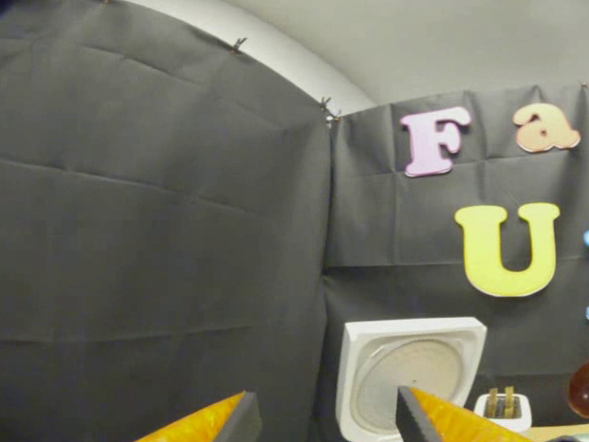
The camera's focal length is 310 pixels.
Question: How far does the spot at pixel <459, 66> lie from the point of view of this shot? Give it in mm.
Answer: 2179 mm

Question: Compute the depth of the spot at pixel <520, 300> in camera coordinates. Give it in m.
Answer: 0.704 m

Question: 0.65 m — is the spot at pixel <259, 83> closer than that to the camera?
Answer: no

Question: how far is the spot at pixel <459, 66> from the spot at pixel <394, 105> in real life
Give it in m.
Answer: 1.687 m

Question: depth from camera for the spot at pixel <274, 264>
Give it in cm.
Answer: 102.6 cm

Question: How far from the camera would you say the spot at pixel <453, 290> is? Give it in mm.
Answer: 862 mm

